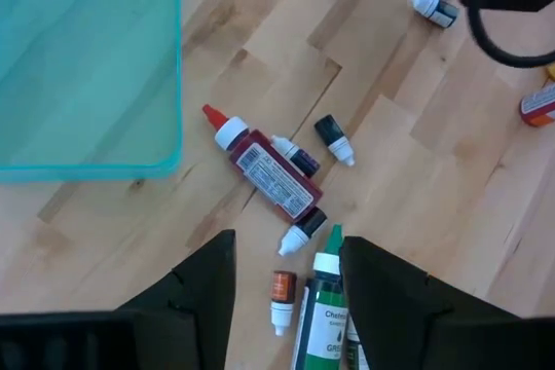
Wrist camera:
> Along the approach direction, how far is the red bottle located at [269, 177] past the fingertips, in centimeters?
14.9
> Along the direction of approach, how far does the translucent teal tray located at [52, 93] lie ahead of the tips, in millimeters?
194
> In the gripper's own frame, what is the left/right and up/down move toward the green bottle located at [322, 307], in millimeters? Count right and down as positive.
[+34, +110]
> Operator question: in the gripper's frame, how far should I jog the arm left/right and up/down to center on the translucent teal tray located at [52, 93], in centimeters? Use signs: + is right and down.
[-18.8, -3.6]
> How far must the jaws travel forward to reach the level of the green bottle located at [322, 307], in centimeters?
10.3
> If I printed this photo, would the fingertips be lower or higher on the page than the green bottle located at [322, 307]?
Higher
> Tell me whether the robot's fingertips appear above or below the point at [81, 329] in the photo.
Above
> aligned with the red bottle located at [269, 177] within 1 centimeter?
No
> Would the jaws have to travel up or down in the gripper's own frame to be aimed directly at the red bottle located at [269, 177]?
down
